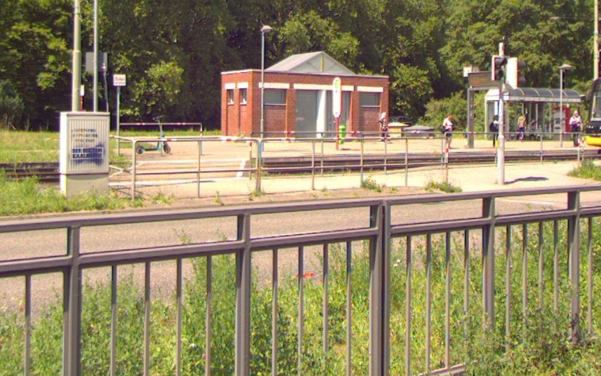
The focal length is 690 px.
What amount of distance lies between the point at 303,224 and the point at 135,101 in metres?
45.8

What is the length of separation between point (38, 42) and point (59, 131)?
136ft

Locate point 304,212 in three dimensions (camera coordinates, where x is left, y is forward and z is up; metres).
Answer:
(-0.05, 11.21, -0.36)

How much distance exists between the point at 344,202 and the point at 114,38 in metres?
50.6

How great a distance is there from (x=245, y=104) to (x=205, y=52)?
28.0 metres

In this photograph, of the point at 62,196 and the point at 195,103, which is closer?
the point at 62,196

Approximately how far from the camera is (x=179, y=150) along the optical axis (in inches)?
889

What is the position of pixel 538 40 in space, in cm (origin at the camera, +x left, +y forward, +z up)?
(-2484, 7372, 1498)

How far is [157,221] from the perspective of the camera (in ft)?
33.1

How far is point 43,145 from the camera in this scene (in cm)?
2100

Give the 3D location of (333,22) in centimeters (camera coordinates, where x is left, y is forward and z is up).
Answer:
(-327, 6903, 1604)

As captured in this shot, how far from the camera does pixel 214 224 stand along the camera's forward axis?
984 cm

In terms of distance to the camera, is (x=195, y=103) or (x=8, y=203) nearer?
(x=8, y=203)

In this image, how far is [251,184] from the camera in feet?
42.7

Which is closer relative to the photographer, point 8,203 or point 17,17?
point 8,203

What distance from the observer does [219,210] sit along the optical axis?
1126 centimetres

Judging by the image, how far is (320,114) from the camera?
34737 millimetres

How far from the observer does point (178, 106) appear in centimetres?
5591

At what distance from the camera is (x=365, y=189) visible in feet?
45.7

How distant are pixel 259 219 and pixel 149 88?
154ft

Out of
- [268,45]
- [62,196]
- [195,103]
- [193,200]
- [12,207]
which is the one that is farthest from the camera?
[268,45]

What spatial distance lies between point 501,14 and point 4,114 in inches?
1649

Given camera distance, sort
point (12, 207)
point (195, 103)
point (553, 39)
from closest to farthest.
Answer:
point (12, 207) → point (195, 103) → point (553, 39)
